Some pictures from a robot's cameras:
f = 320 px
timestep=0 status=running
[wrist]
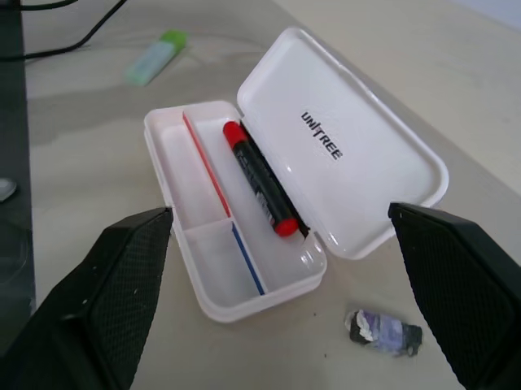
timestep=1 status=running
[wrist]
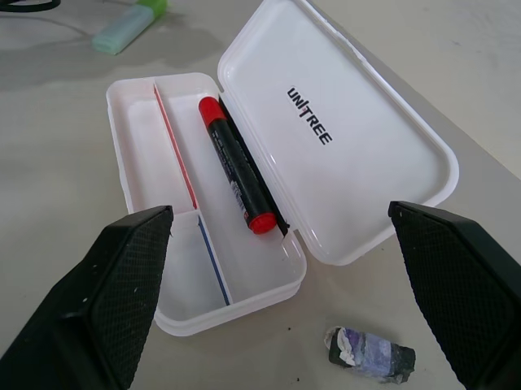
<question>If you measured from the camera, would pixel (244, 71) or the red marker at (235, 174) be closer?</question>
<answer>the red marker at (235, 174)</answer>
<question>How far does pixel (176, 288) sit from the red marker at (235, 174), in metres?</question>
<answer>0.076 metres</answer>
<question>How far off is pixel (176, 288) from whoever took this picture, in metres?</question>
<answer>0.169 metres</answer>
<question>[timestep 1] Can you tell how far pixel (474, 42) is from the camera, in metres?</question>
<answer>0.441 metres</answer>
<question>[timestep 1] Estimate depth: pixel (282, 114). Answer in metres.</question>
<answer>0.208 metres</answer>
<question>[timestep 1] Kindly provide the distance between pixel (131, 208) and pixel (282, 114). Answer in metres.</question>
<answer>0.110 metres</answer>
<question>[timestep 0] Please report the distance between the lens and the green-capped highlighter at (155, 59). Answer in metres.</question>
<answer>0.374 metres</answer>
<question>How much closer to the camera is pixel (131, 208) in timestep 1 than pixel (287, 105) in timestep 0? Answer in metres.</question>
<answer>0.072 metres</answer>
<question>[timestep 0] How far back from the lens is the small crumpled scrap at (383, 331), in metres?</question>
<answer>0.180 metres</answer>
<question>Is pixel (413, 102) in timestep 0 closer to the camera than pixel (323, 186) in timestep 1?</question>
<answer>no</answer>
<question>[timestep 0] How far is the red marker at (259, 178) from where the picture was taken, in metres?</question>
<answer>0.240 metres</answer>
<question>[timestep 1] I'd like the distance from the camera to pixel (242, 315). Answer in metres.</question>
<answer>0.165 metres</answer>
